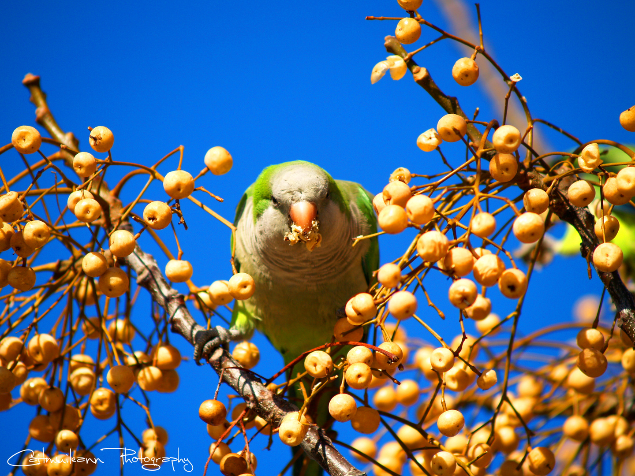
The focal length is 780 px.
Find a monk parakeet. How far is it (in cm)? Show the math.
Position in the image: (302, 254)
Endpoints: (285, 360), (315, 166)
Span in the image = √((315 - 285)² + (360 - 166)²) = 196 px
Real span ≈ 9.5 cm
Distance = focal length × real span / span in the image = 780 × 9.5 / 196 = 37.8 cm
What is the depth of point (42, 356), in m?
0.295
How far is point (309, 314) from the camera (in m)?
0.386
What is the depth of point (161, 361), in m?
0.299
